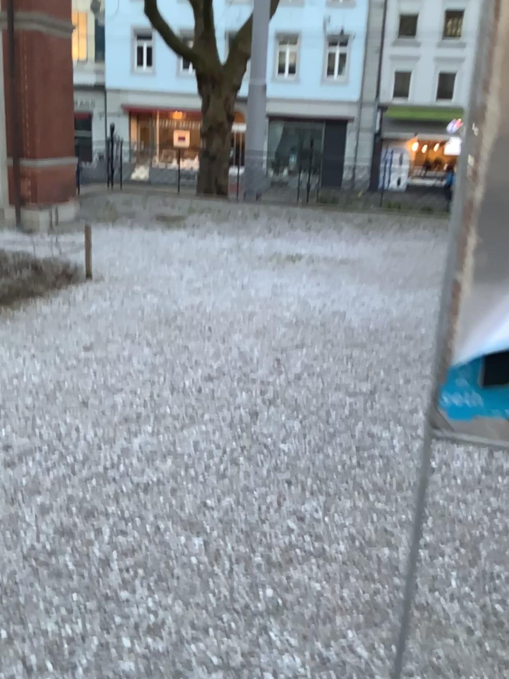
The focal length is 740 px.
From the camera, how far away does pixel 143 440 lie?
3.77 meters

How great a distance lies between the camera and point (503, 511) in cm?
318

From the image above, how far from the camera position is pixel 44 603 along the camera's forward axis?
2447mm

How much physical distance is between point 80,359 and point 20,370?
0.41m

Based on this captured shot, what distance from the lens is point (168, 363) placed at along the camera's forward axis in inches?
197

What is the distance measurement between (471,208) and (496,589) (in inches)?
69.3

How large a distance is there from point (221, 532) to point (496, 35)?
7.11 ft

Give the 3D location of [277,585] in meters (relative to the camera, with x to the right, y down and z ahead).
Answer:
(0.08, 0.86, 2.61)

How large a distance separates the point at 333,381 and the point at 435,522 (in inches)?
70.1

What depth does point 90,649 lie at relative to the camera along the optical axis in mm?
2239

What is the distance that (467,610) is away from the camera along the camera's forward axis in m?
2.52

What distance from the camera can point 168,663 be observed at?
2200 mm

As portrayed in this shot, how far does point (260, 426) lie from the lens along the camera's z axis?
4.00 metres

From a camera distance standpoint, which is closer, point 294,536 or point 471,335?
point 471,335

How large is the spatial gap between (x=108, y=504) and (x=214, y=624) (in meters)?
0.90

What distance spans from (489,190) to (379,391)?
334 centimetres

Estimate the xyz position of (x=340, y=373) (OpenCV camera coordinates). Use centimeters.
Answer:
(57, 23, 491)

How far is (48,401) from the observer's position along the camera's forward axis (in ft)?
14.0

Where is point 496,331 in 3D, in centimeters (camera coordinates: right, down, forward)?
(44, -1, 133)
